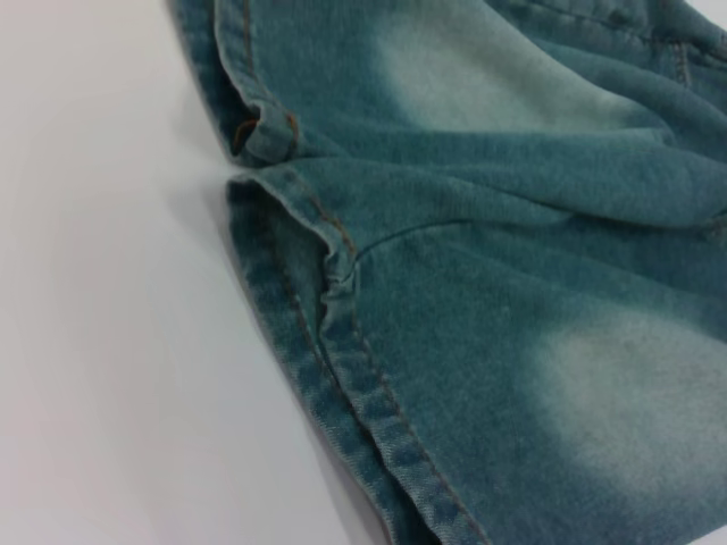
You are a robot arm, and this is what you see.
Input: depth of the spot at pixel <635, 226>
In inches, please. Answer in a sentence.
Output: In camera coordinates, the spot at pixel <635, 226> has a depth of 14.8 in.
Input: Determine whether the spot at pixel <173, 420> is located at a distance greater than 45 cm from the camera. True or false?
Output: False.
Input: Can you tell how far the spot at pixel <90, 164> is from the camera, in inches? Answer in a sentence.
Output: Relative to the camera, the spot at pixel <90, 164> sits at a depth of 8.6 in.
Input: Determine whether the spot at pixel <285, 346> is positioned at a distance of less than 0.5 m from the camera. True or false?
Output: True.
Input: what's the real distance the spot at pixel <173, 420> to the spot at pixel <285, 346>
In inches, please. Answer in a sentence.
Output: The segment joining the spot at pixel <173, 420> and the spot at pixel <285, 346> has a length of 1.7 in.
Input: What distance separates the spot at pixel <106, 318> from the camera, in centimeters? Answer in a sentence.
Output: Looking through the camera, the spot at pixel <106, 318> is about 19.7 cm away.
